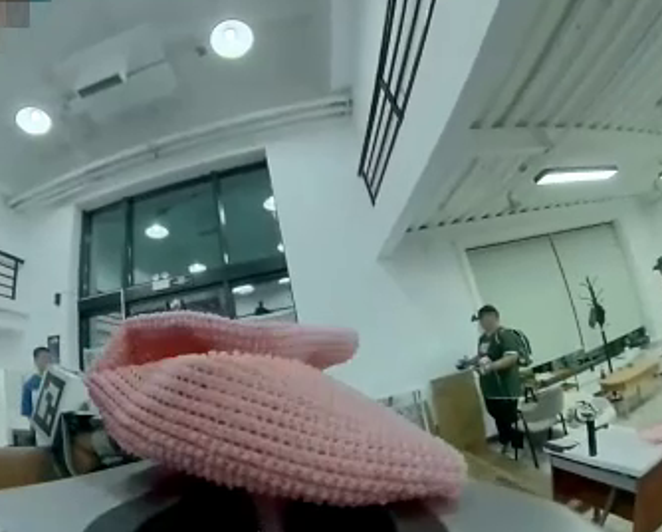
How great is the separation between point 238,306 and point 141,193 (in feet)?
9.313

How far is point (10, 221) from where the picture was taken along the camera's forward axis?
11.738 feet

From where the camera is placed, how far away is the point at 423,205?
298.1 centimetres

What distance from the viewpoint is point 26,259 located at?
12.334 feet

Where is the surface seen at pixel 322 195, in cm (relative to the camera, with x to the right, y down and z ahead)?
(-11.7, -105.0, 446.3)

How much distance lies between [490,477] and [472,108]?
2.892 metres

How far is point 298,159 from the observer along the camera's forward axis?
15.138 ft

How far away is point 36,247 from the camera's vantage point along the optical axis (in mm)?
3854

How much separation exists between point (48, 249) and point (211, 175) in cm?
328.2

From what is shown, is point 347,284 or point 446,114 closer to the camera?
point 446,114

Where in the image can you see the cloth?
(264, 419)

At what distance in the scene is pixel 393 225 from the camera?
3.296 m

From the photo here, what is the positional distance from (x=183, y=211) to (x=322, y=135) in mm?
2625

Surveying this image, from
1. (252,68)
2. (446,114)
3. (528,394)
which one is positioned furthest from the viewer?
(252,68)

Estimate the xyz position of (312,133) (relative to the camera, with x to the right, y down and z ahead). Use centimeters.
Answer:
(-25.6, -216.4, 475.6)

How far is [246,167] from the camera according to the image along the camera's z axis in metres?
4.869

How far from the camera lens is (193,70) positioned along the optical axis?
3.899 metres

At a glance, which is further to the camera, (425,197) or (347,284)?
(347,284)
